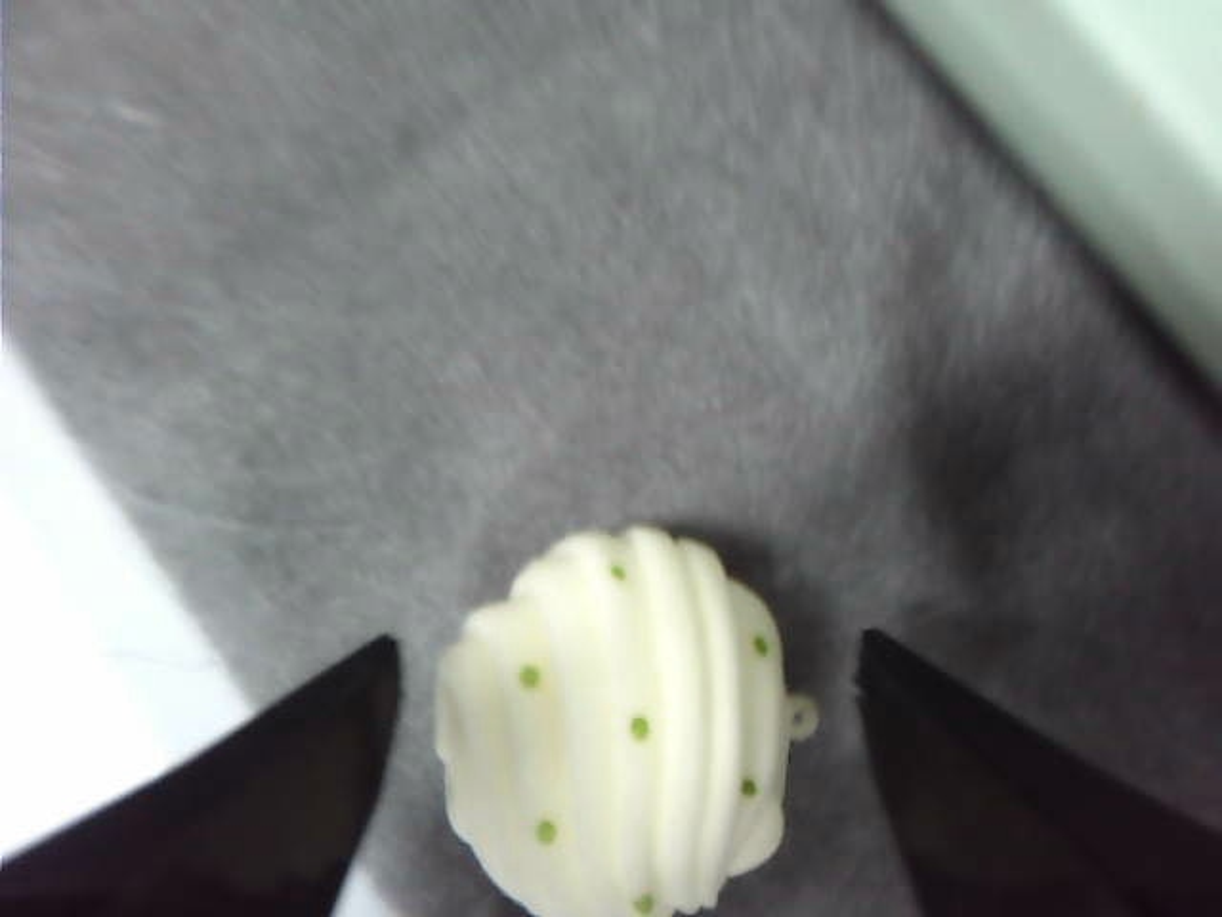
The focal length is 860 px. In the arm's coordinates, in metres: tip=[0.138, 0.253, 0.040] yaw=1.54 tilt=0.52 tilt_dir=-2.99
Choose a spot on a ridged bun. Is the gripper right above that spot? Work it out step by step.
Ridged bun: pixel (623, 715)
Where the gripper would land: (633, 662)
Error right in the picture ≈ 0.000 m
Error up in the picture ≈ -0.006 m
Picture right, in the arm's axes = (cos(yaw), sin(yaw)) = (cos(1.54), sin(1.54)) = (0.031, 1.000)
Picture up, in the arm's axes = (-sin(yaw), cos(yaw)) = (-1.000, 0.031)
Move = error right × picture right + error up × picture up = 0.000 × (0.031, 1.000) + (-0.006) × (-1.000, 0.031) = (0.006, 0.000) m
New position = tip + move = (0.138, 0.253) + (0.006, 0.000) = (0.144, 0.253) m
Distance to move = √(0.006² + 0.000²) = 0.006 m
Lined up (within 0.02 m)? 0.006 < 0.02, so yes
